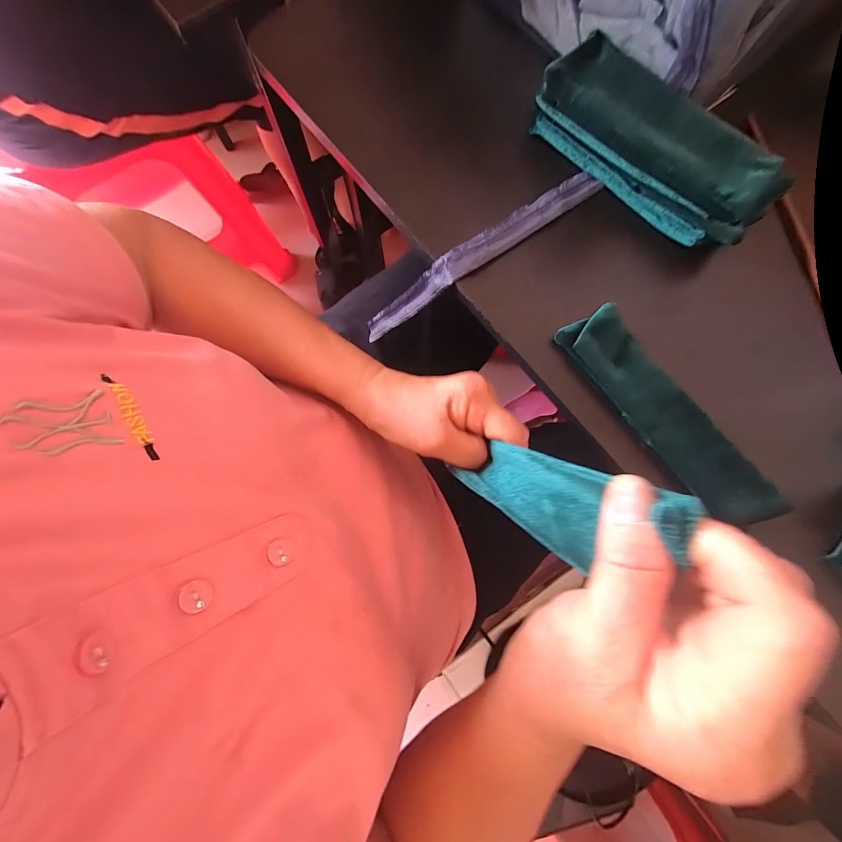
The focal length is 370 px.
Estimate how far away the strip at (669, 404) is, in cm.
25.5
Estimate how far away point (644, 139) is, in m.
0.251
